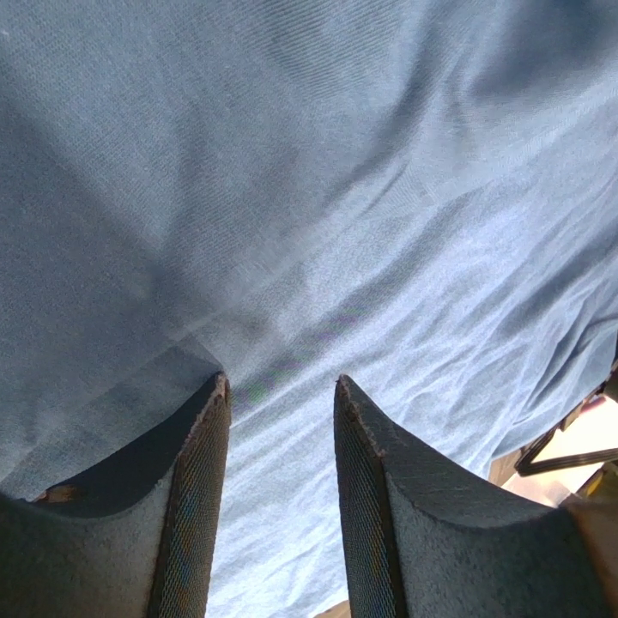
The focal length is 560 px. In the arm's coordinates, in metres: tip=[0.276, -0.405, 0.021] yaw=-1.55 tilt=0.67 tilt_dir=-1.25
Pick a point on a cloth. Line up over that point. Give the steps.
Cloth: at (86, 202)
Spot straight below the gripper: (261, 367)
Offset right in the picture ≈ -0.037 m
Offset up in the picture ≈ 0.062 m
Picture right, in the arm's axes = (cos(yaw), sin(yaw)) = (cos(-1.55), sin(-1.55)) = (0.021, -1.000)
Picture up, in the arm's axes = (-sin(yaw), cos(yaw)) = (1.000, 0.021)
Move = offset right × picture right + offset up × picture up = -0.037 × (0.021, -1.000) + 0.062 × (1.000, 0.021) = (0.061, 0.038) m
New position = tip + move = (0.276, -0.405) + (0.061, 0.038) = (0.337, -0.367) m
Distance to move = √(0.061² + 0.038²) = 0.072 m
Lined up to begin with (within 0.02 m)? 0.072 ≥ 0.02, so no
